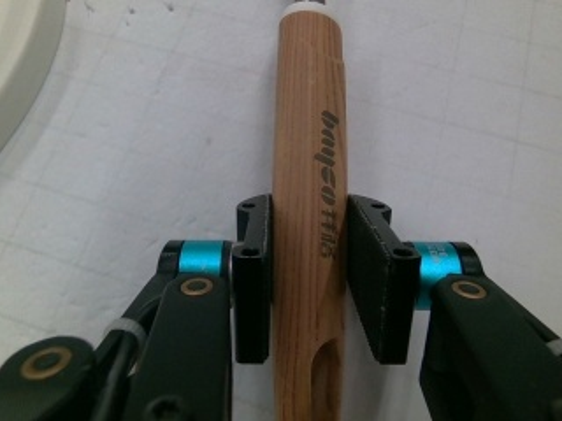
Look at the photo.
Depth to the wooden handle at (x=309, y=132), please. -> 9.1 cm or so.
Camera distance of the spot at (x=517, y=241)? -> It's about 11.6 cm away.
Is it the spot at (x=339, y=313) or the spot at (x=510, y=67) that's closer to the camera? -> Going with the spot at (x=339, y=313).
